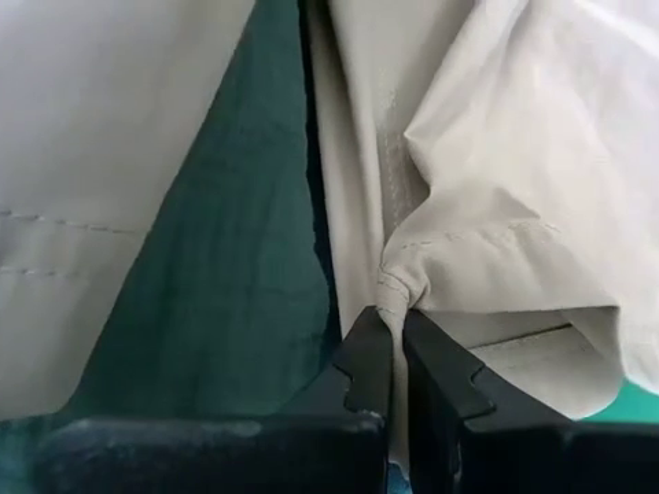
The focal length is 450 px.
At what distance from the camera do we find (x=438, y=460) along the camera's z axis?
0.067 metres

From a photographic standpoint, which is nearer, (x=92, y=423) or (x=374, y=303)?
(x=92, y=423)

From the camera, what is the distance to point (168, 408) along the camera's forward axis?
114mm

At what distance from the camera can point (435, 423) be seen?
0.068 m

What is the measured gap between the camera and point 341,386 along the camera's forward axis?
2.61 inches

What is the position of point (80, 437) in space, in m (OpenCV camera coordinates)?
(-0.020, 0.015, 0.036)

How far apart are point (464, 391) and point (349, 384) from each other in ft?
0.056

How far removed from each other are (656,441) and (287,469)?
0.095ft

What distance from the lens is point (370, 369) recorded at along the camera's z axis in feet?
0.237

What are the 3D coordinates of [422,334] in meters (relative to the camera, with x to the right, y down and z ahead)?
(0.018, 0.017, 0.088)

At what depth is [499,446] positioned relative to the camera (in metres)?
0.046

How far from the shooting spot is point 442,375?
7.0cm

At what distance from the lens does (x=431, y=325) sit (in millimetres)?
93

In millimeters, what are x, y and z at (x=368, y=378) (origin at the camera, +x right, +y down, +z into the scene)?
(6, 20, 69)

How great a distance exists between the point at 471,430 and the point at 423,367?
0.020m

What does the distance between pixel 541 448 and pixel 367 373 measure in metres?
0.035

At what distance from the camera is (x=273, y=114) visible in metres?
0.128
